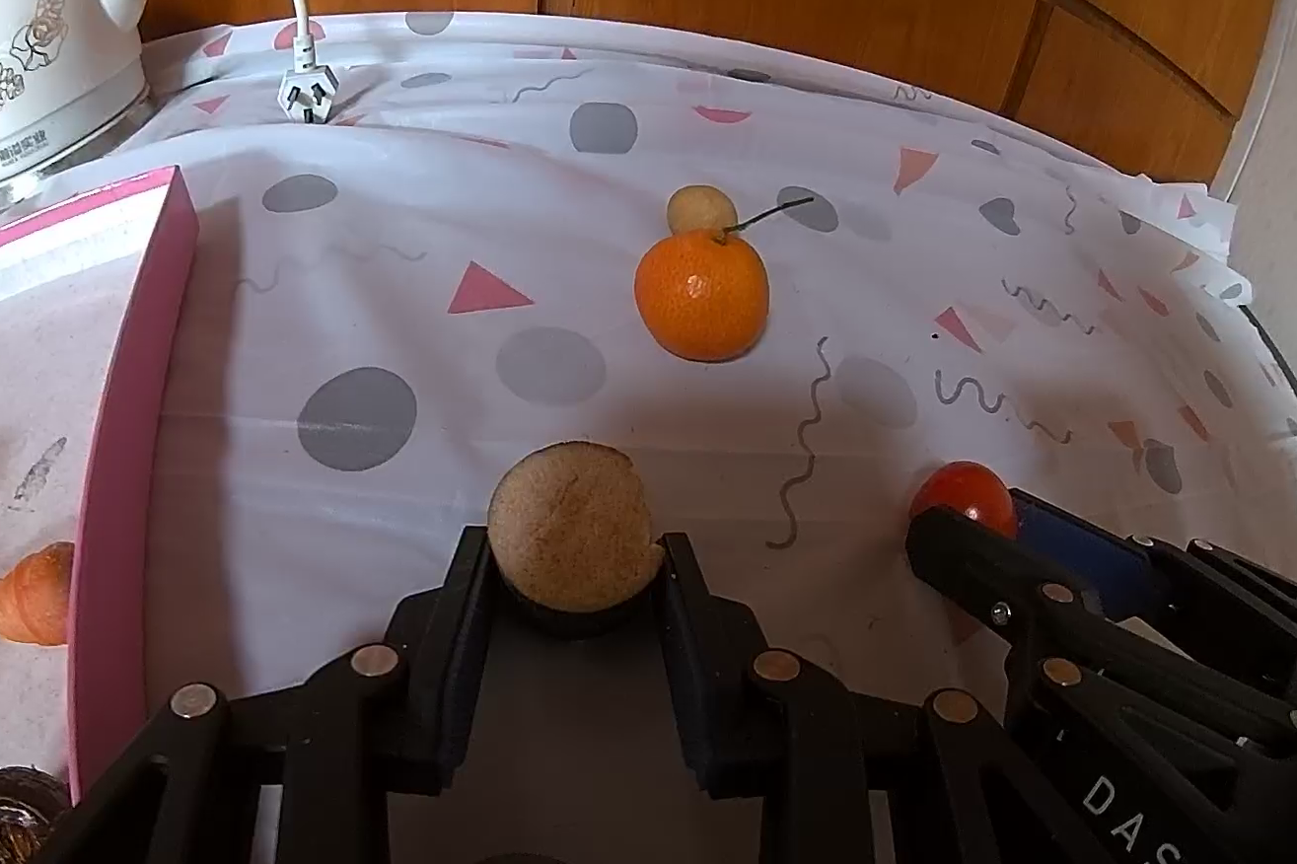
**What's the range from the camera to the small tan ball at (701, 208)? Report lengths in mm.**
Its depth is about 209 millimetres.

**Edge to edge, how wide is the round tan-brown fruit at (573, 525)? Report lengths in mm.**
29 millimetres, roughly.

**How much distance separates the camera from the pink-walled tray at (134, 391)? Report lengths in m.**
Maybe 0.116 metres.

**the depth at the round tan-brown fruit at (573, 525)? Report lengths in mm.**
Somewhere near 106 millimetres.

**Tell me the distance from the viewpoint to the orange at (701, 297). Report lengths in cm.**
The depth is 15.8 centimetres.

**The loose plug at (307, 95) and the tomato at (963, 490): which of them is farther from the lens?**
The loose plug is deeper.

